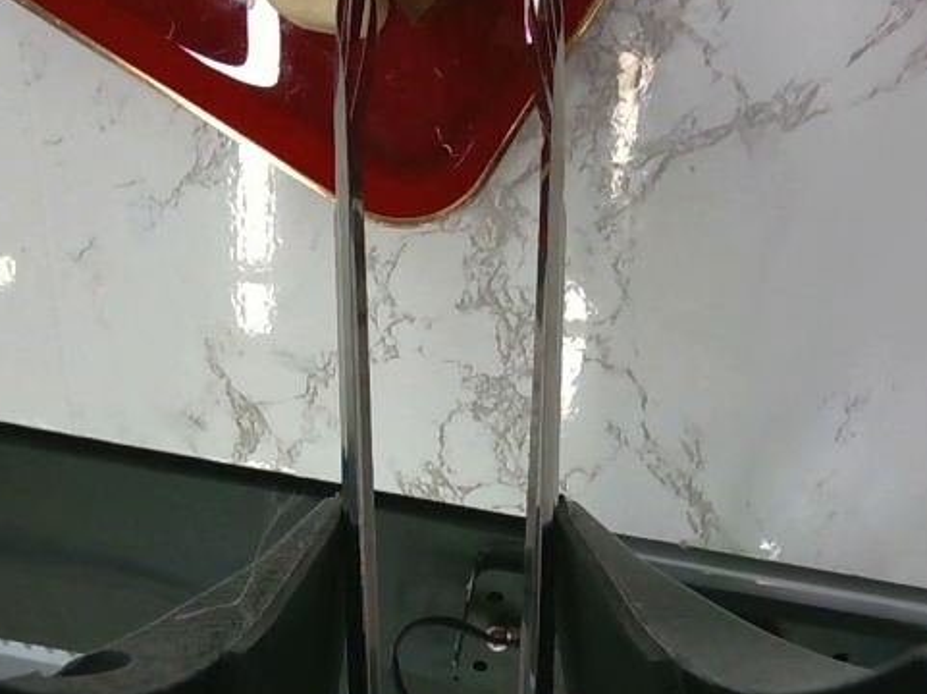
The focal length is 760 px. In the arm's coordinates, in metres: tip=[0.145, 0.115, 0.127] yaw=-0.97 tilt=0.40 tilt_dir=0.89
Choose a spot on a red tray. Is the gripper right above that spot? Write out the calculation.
Red tray: pixel (178, 12)
Spot straight below the gripper: (494, 307)
Error right in the picture ~ -0.092 m
Error up in the picture ~ 0.090 m
Picture right, in the arm's axes = (cos(yaw), sin(yaw)) = (cos(-0.97), sin(-0.97)) = (0.565, -0.825)
Picture up, in the arm's axes = (-sin(yaw), cos(yaw)) = (0.825, 0.565)
Move = error right * picture right + error up * picture up = -0.092 * (0.565, -0.825) + 0.090 * (0.825, 0.565) = (0.022, 0.127) m
New position = tip + move = (0.145, 0.115) + (0.022, 0.127) = (0.167, 0.242) m
Distance to move = sqrt(0.022**2 + 0.127**2) = 0.129 m
Lined up (within 0.02 m)? 0.129 >= 0.02, so no
